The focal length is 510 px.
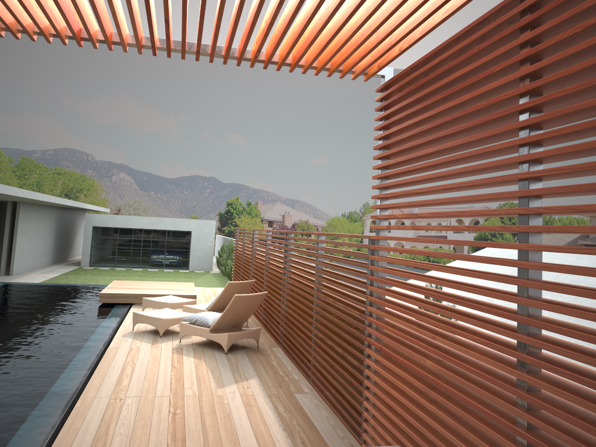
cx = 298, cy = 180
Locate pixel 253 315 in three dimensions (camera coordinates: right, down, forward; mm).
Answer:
(-901, 2728, 10408)

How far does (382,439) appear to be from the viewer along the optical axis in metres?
3.93

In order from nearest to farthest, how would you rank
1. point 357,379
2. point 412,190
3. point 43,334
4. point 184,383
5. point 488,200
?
point 488,200, point 412,190, point 357,379, point 184,383, point 43,334

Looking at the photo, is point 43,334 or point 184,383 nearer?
point 184,383

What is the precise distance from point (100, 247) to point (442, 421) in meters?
26.6

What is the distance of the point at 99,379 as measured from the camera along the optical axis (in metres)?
5.67

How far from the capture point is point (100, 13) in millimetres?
3417

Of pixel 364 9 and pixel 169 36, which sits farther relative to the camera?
pixel 169 36

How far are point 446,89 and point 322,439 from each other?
120 inches

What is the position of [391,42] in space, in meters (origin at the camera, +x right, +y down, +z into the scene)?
(0.66, -0.97, 3.63)

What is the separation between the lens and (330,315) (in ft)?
17.7

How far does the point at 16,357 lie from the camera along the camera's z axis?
640 centimetres

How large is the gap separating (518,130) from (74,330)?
7720 mm

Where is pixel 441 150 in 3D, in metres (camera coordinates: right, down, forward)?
(0.93, -0.19, 3.32)

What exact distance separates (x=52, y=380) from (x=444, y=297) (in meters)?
4.57

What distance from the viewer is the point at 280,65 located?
420cm

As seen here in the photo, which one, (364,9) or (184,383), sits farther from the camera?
(184,383)

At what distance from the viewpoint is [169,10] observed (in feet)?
10.7

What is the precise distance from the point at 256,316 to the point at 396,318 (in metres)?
6.69

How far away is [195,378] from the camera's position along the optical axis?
5896mm

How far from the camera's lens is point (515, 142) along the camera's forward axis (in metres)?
2.56

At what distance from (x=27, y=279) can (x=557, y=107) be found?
21214 millimetres

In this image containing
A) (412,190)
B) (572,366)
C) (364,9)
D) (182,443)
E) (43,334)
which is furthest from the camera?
(43,334)
